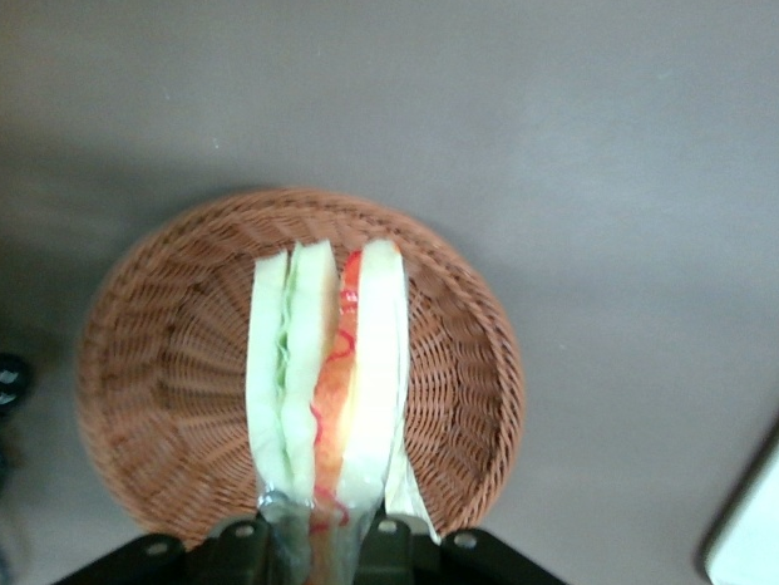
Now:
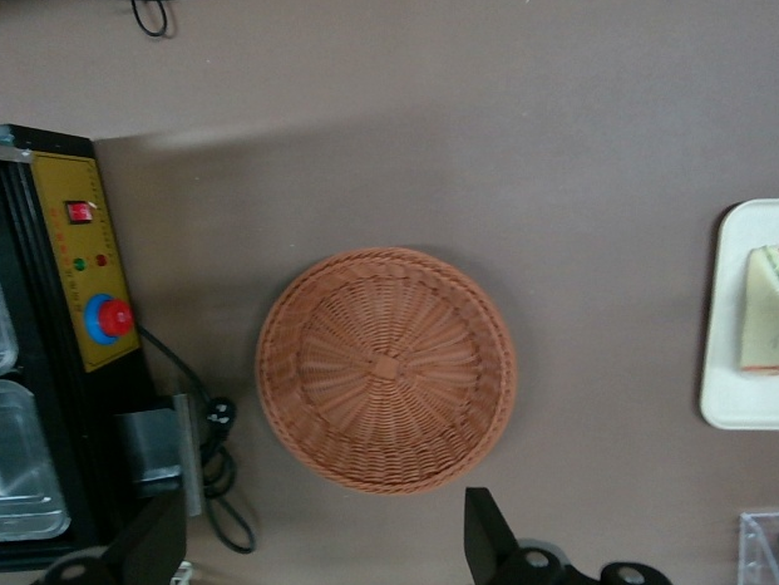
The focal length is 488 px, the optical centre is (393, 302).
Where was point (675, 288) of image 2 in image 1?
[745, 403]
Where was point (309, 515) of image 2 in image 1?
hidden
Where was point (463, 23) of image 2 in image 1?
out of view
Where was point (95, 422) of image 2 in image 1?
out of view
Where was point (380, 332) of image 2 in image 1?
hidden
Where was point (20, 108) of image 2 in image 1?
out of view
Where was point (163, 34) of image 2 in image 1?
out of view
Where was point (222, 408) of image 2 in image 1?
[9, 378]
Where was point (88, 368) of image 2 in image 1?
out of view
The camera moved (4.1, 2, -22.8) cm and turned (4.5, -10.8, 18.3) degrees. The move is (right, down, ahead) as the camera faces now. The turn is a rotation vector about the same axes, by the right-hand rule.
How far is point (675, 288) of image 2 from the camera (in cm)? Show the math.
Same point in image 1: (745, 403)
Lens distortion: small
Without the rotation = (745, 403) rotated by (-4.5, 10.8, -18.3) degrees = (938, 309)
Shift in x = 938 - 675 = 263 px
Pixels from centre = 938 - 393 = 545 px
Depth = (focal length * move right - pixels from centre * move ahead) / shift = (488 * 4.1 - 545 * (-22.8)) / 263 = (2000.8 - (-12426)) / 263 = 14426.8 / 263 = 54.9 cm
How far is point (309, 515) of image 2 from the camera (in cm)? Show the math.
Same point in image 1: hidden, so can't triangulate
Depth: about 64.5 cm
